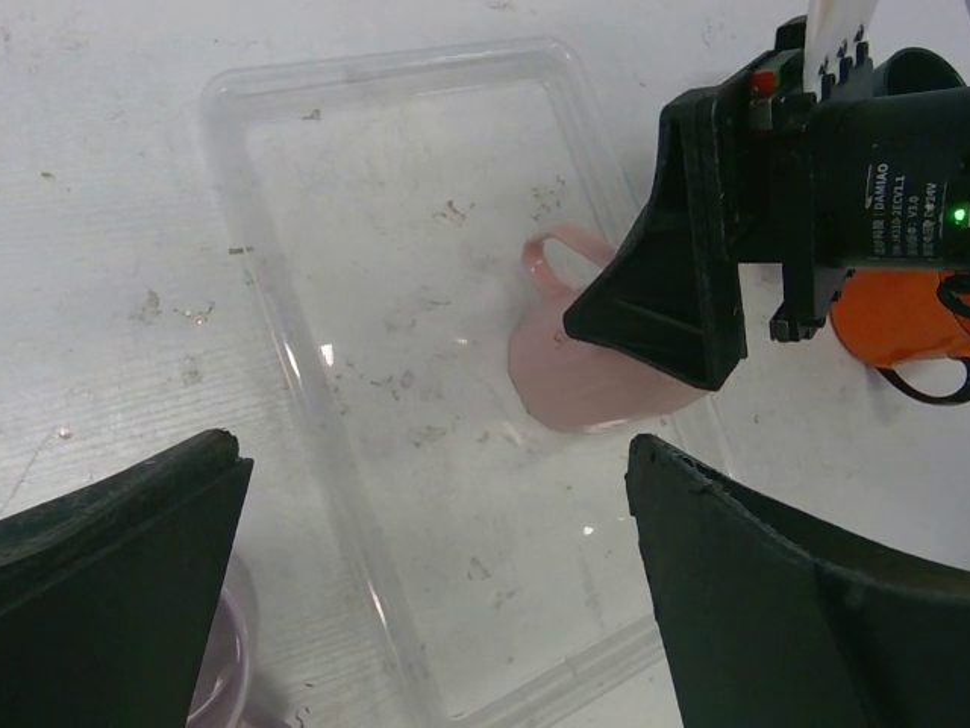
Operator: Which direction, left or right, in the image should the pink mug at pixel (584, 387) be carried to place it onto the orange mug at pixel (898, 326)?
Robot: right
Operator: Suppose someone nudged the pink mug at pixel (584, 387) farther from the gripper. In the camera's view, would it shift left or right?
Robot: right
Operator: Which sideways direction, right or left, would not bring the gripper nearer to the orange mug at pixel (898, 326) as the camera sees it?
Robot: left
